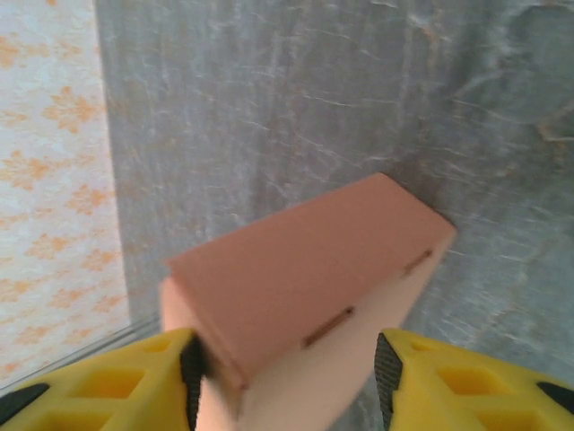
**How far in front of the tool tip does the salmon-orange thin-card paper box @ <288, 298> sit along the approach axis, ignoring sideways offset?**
0.6 centimeters

